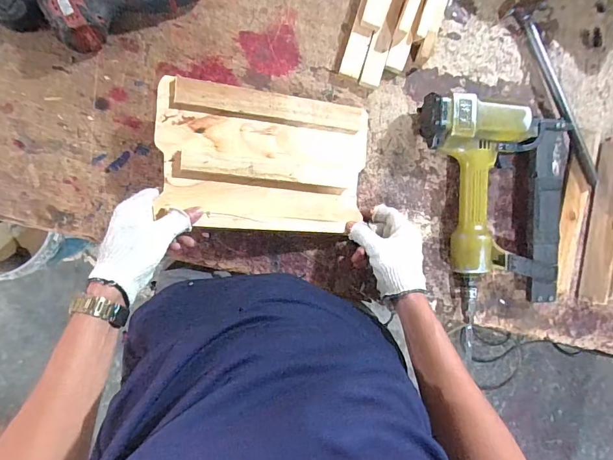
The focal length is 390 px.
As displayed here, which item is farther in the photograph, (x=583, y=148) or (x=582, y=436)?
(x=582, y=436)

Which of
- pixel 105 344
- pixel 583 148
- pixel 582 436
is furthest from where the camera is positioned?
pixel 582 436

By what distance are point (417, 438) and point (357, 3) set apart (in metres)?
0.558

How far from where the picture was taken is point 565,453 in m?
1.368

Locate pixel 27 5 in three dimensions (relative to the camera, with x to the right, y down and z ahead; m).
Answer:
(-0.348, -0.280, 0.491)

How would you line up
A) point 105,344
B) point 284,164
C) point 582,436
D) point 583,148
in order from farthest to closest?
point 582,436 → point 583,148 → point 284,164 → point 105,344

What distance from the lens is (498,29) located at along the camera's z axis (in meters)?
0.609

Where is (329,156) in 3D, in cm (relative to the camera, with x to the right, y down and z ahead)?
(3.3, -10.5, 55.8)

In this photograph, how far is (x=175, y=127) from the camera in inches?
19.30

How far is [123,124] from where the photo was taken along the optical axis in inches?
21.32

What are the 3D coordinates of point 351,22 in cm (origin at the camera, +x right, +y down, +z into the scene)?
(6.6, -30.2, 57.3)

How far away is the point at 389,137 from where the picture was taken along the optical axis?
589mm

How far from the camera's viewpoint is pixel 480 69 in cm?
60.6

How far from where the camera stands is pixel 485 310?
608 mm

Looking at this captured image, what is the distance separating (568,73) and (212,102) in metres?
0.557

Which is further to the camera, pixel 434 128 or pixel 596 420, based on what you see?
pixel 596 420

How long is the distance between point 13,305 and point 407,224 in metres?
1.232

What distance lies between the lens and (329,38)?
0.575 meters

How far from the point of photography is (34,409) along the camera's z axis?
347 mm

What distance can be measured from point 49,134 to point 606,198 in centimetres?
82.1

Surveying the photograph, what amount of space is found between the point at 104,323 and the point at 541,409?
4.943 ft

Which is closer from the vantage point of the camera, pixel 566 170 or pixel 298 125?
pixel 298 125

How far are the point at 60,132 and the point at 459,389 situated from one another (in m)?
0.594
